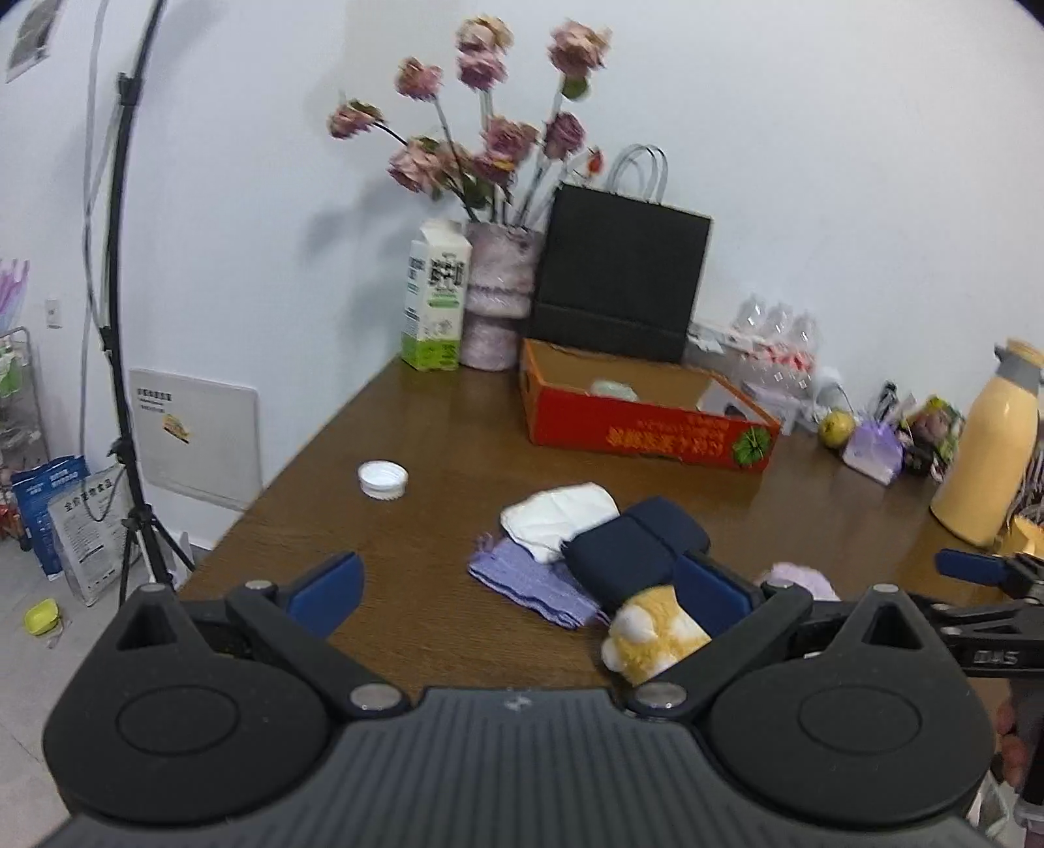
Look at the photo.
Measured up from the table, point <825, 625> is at 18 cm.
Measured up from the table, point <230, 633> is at 16 cm.
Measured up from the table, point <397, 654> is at 0 cm.
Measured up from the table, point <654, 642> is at 5 cm.
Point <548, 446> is 0 cm above the table.
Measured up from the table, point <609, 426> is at 4 cm.
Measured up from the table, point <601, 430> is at 3 cm.
